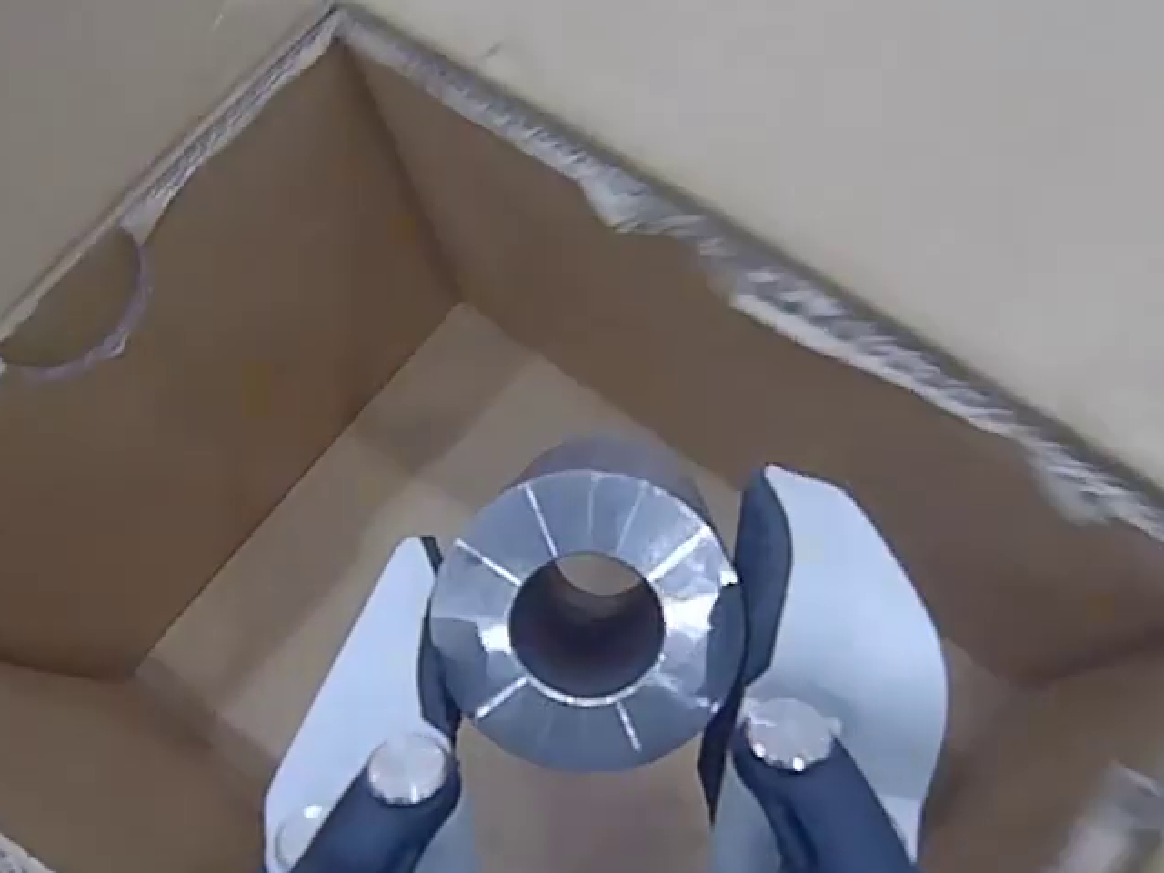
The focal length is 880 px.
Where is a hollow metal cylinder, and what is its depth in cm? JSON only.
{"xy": [675, 646], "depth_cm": 10.2}
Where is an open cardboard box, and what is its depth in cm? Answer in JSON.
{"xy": [761, 93], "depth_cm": 22.7}
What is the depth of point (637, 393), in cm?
35.0
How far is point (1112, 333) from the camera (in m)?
0.202
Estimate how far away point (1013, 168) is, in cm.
21.2
